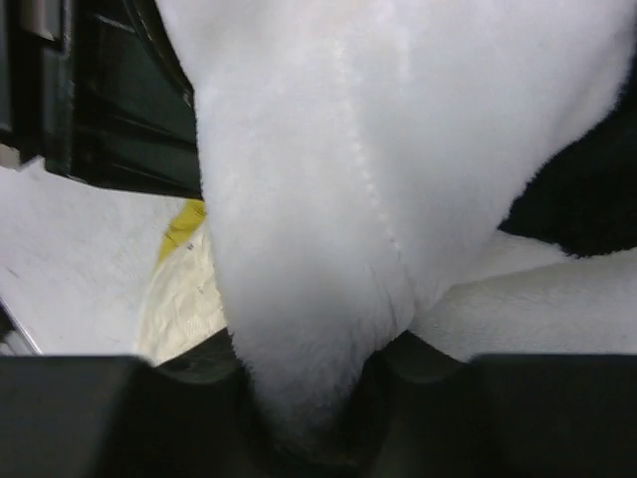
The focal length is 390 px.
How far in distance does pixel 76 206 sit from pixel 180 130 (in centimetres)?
17.2

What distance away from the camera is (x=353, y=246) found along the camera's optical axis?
0.092 meters

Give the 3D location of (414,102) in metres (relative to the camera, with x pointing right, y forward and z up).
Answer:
(0.022, 0.093, 0.033)

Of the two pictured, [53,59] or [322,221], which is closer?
[322,221]

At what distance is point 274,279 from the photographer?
0.089 m

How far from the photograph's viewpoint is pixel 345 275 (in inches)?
3.54

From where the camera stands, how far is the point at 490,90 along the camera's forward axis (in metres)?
0.095

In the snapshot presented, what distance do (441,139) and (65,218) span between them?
277mm

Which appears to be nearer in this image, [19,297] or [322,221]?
[322,221]

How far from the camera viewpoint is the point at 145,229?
9.84 inches

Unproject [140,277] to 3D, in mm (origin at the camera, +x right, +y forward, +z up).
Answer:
(-122, 266, -24)

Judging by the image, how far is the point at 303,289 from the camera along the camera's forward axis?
8.8cm

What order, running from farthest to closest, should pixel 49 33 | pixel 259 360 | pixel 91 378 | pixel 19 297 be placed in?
pixel 19 297 → pixel 49 33 → pixel 259 360 → pixel 91 378

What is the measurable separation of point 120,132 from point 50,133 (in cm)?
2.4

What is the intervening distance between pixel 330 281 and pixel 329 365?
0.061ft

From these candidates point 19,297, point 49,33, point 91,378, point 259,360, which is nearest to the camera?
point 91,378

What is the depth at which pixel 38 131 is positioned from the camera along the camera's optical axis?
135 millimetres

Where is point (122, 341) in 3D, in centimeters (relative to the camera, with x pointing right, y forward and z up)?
(-15.0, 29.7, -7.6)

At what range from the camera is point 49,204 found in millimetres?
278

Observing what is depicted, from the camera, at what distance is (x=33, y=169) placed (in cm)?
27.4

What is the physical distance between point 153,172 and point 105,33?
50mm
